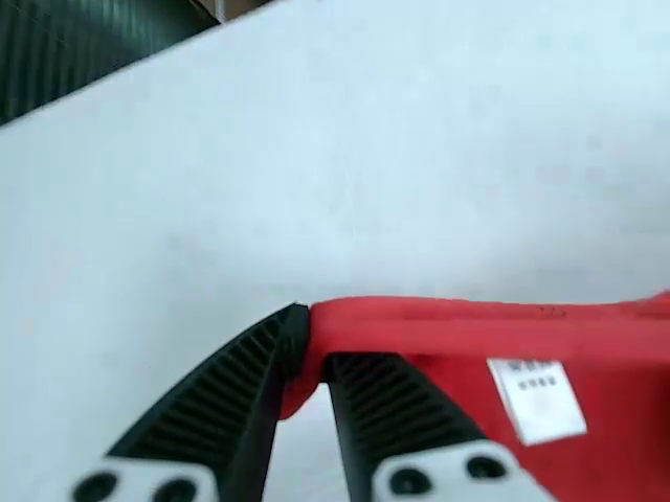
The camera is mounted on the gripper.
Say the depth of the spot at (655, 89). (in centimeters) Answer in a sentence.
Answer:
The estimated depth of the spot at (655, 89) from the camera is 22.0 cm.
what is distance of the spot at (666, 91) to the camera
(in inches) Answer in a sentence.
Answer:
The spot at (666, 91) is at a depth of 8.6 in.
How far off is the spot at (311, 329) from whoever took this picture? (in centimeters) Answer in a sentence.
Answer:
Measured from the camera, the spot at (311, 329) is 12.4 cm away.
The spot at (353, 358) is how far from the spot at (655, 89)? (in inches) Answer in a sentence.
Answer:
As the crow flies, the spot at (655, 89) to the spot at (353, 358) is 8.1 in.
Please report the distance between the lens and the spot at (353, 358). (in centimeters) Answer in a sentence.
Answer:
The distance from the camera to the spot at (353, 358) is 11.4 cm.
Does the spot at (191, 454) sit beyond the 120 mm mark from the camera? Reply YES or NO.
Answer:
NO.
